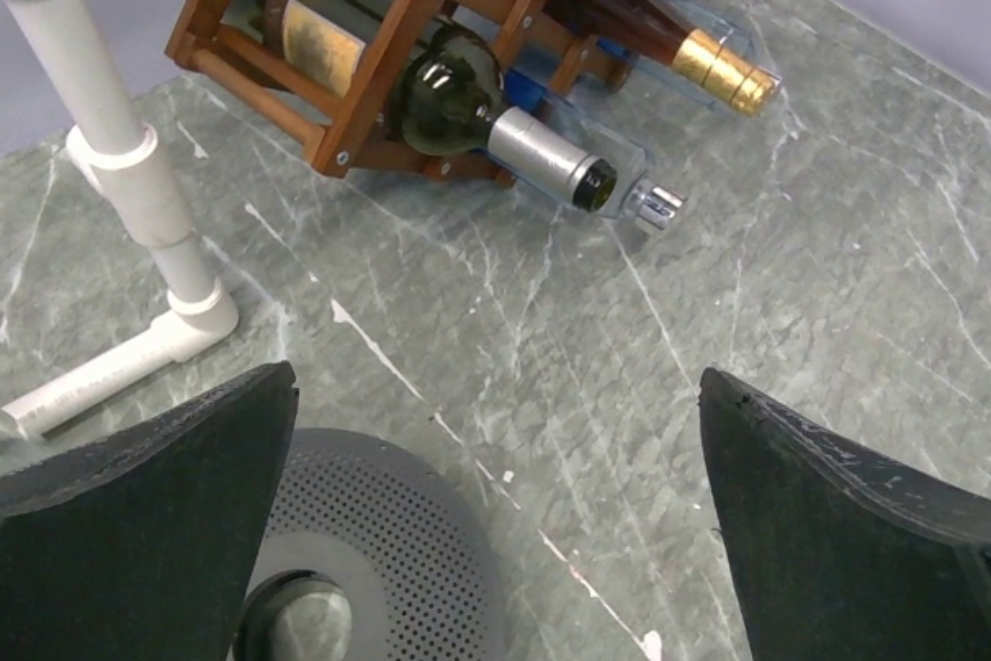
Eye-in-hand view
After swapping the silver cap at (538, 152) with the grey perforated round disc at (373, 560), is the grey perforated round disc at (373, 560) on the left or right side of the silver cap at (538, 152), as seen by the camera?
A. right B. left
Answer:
A
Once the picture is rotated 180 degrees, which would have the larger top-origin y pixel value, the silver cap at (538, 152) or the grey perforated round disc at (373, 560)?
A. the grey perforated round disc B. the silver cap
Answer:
B
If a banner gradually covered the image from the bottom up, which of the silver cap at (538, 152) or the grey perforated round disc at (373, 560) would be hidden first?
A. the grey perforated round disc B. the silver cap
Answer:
A
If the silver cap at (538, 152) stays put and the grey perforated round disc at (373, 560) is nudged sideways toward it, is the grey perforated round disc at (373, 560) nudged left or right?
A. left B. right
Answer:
B
